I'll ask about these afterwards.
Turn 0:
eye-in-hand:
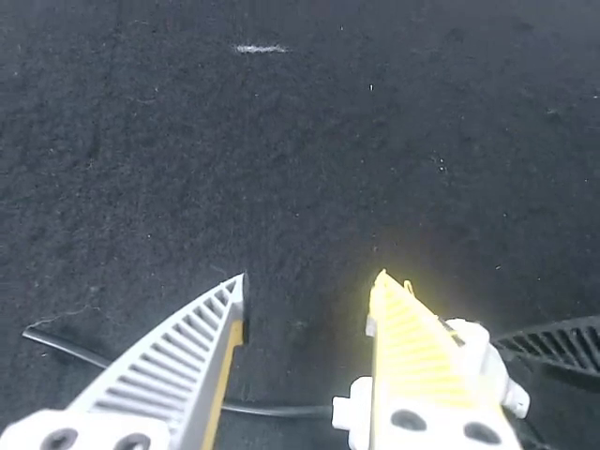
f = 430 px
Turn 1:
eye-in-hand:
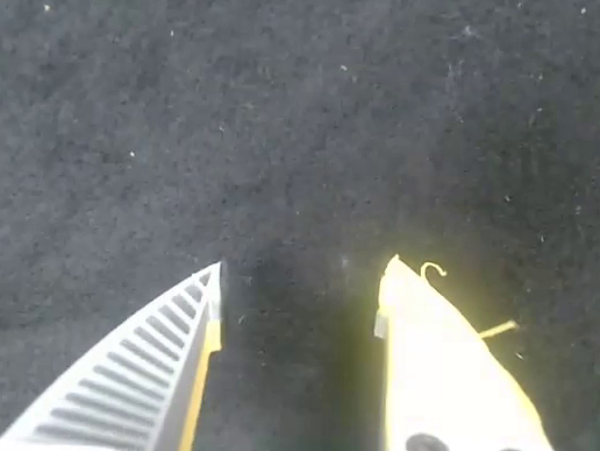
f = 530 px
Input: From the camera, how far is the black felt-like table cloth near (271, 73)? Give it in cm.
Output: 12.9
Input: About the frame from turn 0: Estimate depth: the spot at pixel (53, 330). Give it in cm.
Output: 19.2
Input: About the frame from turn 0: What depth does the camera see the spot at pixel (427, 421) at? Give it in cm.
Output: 7.5
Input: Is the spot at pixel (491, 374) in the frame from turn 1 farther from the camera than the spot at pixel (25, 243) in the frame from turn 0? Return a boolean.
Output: False
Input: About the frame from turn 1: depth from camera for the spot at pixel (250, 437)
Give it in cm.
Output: 14.5
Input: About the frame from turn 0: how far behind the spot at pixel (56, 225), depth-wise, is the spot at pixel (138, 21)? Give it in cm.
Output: 8.1
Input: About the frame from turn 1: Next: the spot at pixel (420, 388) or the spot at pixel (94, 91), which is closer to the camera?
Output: spot at pixel (420, 388)
